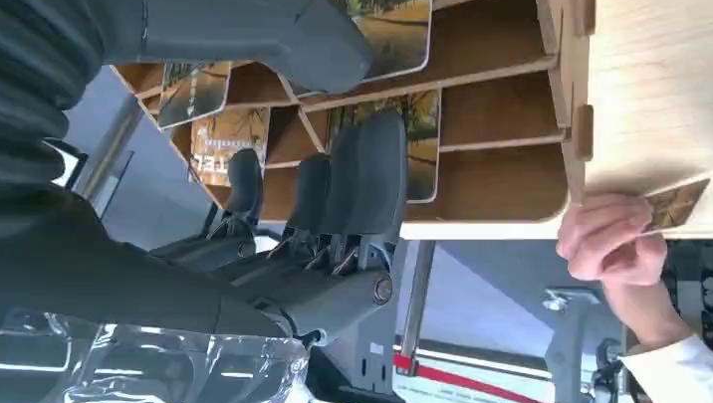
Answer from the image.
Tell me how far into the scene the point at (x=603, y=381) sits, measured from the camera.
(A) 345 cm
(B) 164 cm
B
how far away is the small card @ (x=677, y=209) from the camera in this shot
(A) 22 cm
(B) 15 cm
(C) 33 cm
C
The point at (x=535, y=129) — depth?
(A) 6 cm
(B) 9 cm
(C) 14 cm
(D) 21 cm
C
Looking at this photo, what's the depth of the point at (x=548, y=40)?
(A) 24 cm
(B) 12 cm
B
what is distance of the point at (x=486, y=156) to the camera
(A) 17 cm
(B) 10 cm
A
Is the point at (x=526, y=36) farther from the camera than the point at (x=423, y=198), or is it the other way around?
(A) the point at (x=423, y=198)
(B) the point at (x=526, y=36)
A
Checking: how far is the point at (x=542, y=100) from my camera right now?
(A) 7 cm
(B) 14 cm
B
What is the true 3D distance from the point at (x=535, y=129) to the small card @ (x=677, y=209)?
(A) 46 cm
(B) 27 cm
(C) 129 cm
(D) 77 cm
B
